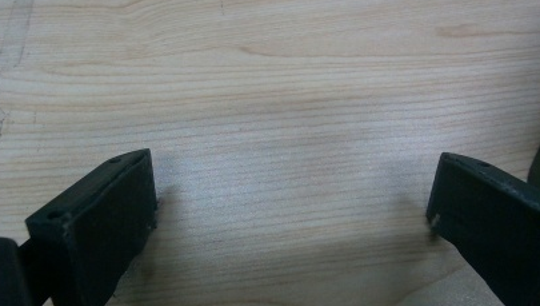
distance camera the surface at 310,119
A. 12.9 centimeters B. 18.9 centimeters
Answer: A
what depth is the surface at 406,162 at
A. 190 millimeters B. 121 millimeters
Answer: B
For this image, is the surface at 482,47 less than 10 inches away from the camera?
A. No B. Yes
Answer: B
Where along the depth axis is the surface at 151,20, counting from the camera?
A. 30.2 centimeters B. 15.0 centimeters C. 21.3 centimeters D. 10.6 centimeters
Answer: B
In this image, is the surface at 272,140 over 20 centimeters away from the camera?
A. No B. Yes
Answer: A
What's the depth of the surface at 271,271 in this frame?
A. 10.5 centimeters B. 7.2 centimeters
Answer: A
